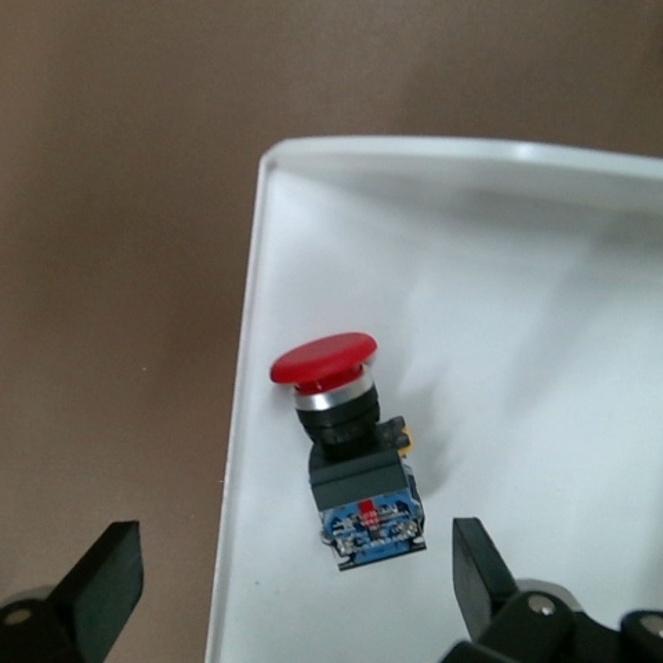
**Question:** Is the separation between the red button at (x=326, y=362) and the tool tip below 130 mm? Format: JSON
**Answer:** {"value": true}

